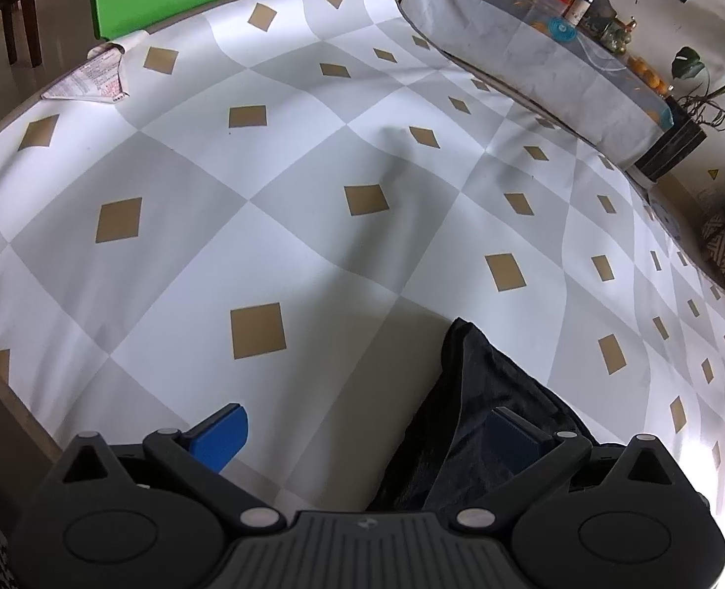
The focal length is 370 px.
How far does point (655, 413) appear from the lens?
33.6 centimetres

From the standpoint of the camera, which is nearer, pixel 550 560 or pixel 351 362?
pixel 550 560

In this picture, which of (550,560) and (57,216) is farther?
(57,216)

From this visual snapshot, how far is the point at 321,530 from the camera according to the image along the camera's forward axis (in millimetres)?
53

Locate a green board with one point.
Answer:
(167, 4)

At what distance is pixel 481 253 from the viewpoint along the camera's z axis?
1.208 ft

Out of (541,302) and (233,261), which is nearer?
(233,261)

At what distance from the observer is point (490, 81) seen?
1.31 meters

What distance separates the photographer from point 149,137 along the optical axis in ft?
1.07

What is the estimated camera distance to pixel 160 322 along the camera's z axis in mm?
263

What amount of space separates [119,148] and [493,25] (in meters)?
1.48

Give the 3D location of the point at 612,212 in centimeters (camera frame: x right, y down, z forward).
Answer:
(47.3, -16.5, 57.3)

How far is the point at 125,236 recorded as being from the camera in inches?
10.92

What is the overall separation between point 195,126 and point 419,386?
354 millimetres

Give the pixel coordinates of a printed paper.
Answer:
[91, 78]

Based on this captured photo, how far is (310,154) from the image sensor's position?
1.272 ft

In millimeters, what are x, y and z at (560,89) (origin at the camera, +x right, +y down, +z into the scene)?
(813, -874, 1200)

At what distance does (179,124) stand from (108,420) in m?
0.31

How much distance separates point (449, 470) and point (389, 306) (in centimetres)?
14.6
